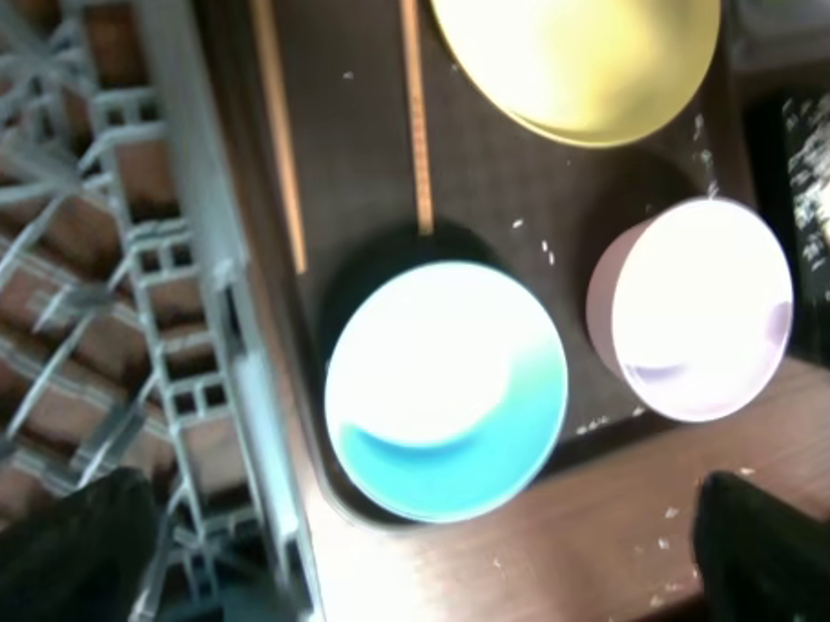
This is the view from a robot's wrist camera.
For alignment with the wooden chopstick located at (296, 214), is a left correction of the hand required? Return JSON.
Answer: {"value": true}
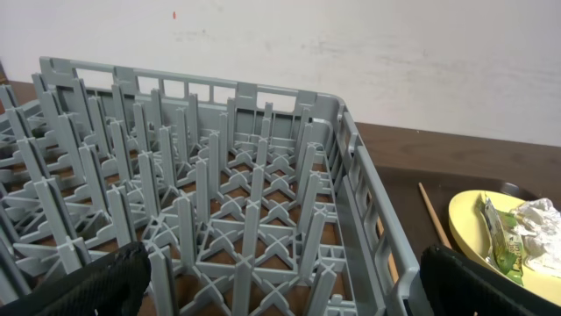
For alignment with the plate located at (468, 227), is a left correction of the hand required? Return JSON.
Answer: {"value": false}
